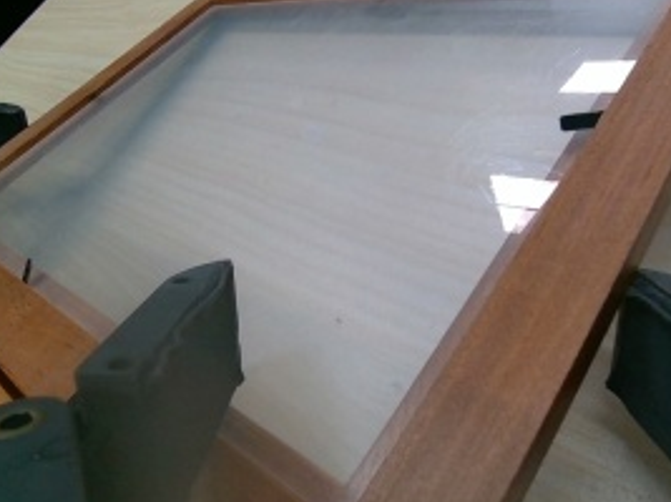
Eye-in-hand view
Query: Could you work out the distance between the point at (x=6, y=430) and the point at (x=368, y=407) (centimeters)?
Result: 8.4 cm.
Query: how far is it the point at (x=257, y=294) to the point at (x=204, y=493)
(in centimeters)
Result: 9.8 cm.
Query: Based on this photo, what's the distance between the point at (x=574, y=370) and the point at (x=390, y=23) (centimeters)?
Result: 18.4 cm.
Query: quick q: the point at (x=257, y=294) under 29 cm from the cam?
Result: Yes.
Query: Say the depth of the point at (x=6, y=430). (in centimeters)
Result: 6.4 cm.
